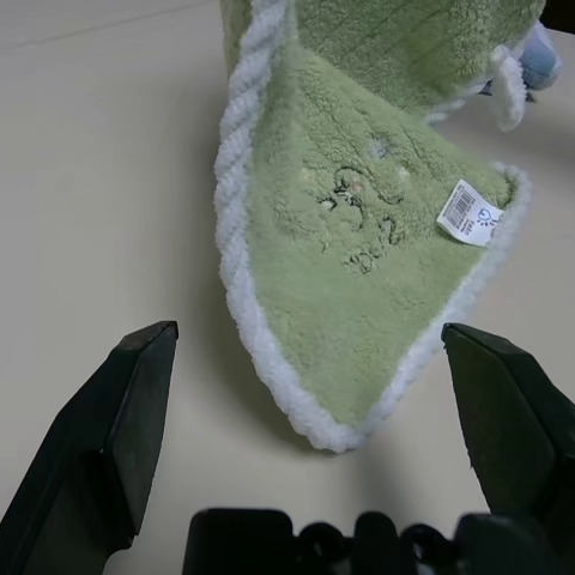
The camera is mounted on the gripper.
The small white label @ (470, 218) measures 2.8 cm across.
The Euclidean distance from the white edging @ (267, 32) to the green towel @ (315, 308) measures 9.9 cm.
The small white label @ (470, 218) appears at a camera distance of 23.9 cm.
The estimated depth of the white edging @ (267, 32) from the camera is 14.7 cm.
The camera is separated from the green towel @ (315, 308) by 18.9 cm.
